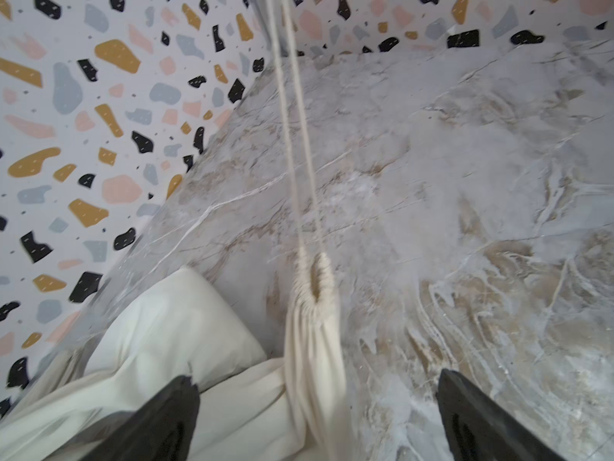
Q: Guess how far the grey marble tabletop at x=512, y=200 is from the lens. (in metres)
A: 0.294 m
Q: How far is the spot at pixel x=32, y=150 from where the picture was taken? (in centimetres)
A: 38.8 cm
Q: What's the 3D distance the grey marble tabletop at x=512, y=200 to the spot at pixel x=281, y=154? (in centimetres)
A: 35.2 cm
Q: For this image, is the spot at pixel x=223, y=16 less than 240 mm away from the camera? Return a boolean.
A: False
